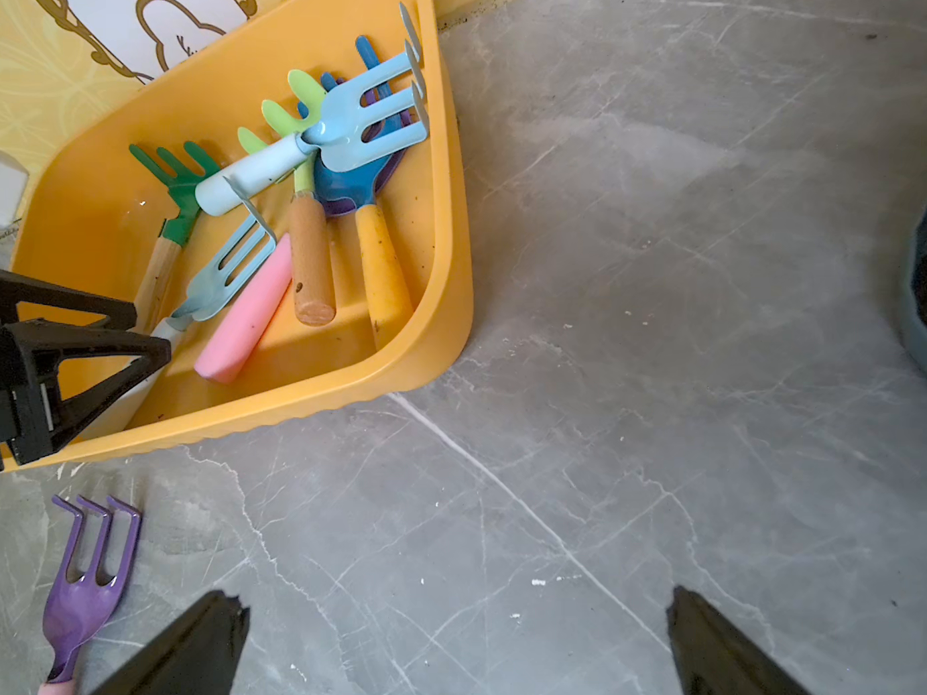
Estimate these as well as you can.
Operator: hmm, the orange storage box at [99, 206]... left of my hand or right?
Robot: left
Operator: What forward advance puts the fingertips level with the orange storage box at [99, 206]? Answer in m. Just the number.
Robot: 0.330
